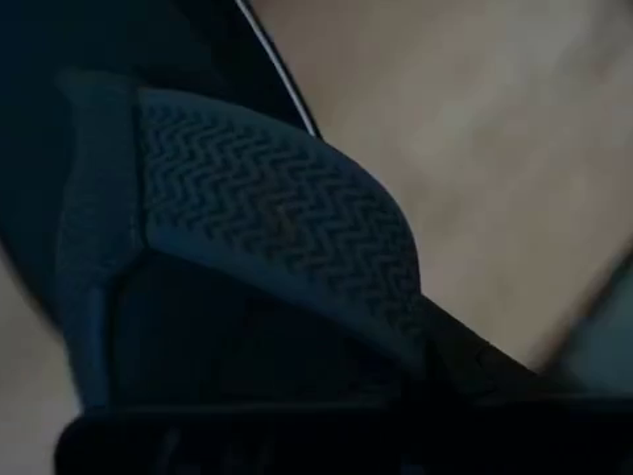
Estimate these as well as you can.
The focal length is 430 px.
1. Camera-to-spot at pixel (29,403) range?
Looking through the camera, the spot at pixel (29,403) is about 34 centimeters away.
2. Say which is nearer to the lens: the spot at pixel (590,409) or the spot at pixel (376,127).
Between the spot at pixel (590,409) and the spot at pixel (376,127), the one that comes first in depth is the spot at pixel (590,409).
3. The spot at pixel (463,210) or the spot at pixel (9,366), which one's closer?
Between the spot at pixel (463,210) and the spot at pixel (9,366), the nearer to the camera turns out to be the spot at pixel (9,366).
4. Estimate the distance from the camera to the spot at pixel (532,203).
The camera sees the spot at pixel (532,203) at a depth of 41 centimeters.
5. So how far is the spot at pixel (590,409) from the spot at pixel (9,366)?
Going straight from the spot at pixel (590,409) to the spot at pixel (9,366) covers 41 centimeters.
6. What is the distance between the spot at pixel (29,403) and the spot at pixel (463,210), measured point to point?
The Euclidean distance from the spot at pixel (29,403) to the spot at pixel (463,210) measures 39 centimeters.
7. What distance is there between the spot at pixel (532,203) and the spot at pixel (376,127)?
The actual distance between the spot at pixel (532,203) and the spot at pixel (376,127) is close to 18 centimeters.
